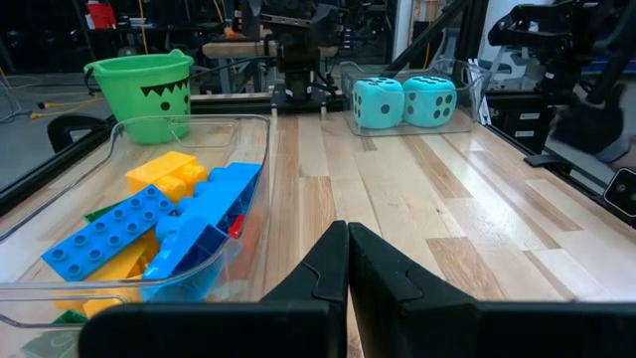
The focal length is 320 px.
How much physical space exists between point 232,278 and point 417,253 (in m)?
0.18

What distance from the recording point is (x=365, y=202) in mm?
404

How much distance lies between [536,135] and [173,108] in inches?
31.61

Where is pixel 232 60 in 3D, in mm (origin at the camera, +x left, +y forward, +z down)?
(547, 1990, -758)

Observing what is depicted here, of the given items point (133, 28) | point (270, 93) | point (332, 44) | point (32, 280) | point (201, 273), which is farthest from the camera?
point (133, 28)

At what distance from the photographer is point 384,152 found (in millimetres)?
531

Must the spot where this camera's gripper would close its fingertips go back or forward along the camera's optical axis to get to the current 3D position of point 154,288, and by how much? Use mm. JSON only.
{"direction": "forward", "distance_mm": 87}

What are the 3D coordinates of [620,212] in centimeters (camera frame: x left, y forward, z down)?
(-34.0, 36.0, 3.4)

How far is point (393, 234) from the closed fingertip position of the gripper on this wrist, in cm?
25.2

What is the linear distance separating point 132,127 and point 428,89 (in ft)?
1.74

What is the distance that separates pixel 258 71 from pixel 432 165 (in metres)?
2.54

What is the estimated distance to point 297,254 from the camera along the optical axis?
0.32 m

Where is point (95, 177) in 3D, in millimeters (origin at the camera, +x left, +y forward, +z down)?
(331, 470, -7)

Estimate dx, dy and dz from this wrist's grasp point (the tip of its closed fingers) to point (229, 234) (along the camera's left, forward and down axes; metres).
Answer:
(0.090, 0.173, 0.026)

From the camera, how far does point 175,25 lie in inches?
169.90

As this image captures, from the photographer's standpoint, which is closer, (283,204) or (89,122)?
(283,204)

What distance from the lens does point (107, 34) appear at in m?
3.91

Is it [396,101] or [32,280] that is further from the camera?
[396,101]

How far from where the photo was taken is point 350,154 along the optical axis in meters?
0.53

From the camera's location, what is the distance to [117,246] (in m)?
0.26

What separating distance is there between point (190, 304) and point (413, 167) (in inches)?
18.70

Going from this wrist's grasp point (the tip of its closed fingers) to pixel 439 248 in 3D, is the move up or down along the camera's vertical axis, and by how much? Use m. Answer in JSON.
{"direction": "down", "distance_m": 0.048}

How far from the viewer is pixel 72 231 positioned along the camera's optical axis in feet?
1.18

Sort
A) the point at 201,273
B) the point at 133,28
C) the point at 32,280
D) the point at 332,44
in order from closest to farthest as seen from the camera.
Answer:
the point at 201,273 → the point at 32,280 → the point at 332,44 → the point at 133,28

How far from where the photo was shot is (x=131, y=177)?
32.7 centimetres

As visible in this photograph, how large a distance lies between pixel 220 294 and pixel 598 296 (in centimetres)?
31.3

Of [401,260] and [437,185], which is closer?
[401,260]
